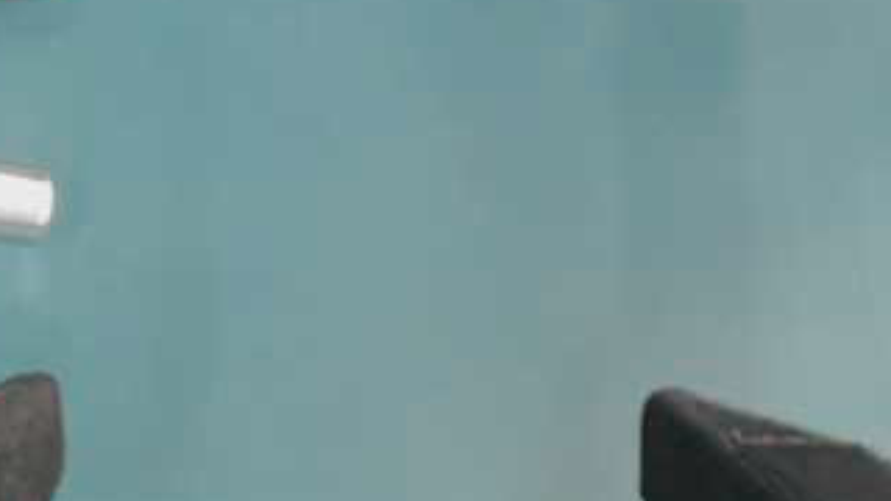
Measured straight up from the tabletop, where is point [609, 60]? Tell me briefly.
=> Its height is 0 mm.
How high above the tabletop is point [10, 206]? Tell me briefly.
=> It's 24 mm up.
